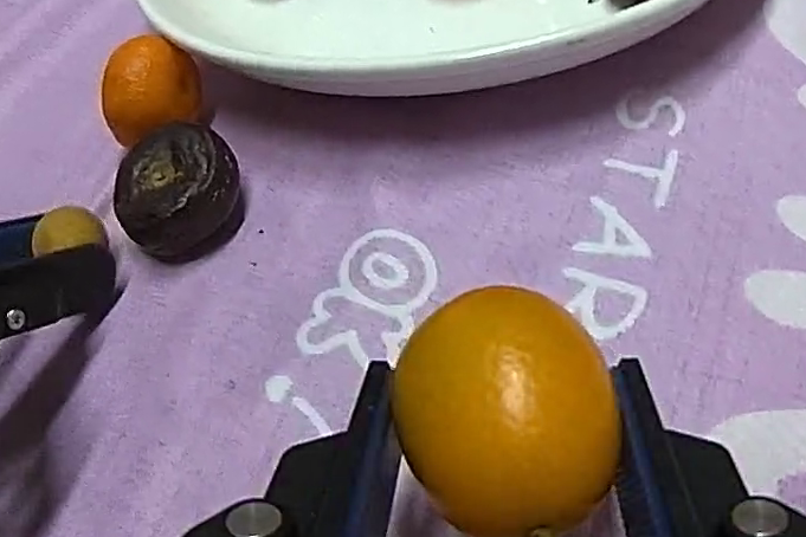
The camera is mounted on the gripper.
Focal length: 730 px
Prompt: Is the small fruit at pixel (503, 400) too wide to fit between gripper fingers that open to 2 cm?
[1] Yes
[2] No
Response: 1

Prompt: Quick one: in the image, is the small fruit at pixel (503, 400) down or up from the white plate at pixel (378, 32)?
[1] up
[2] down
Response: 2

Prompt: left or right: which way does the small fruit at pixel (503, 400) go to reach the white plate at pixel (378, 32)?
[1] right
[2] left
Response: 2

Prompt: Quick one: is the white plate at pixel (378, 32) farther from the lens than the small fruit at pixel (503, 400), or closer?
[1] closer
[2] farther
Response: 2

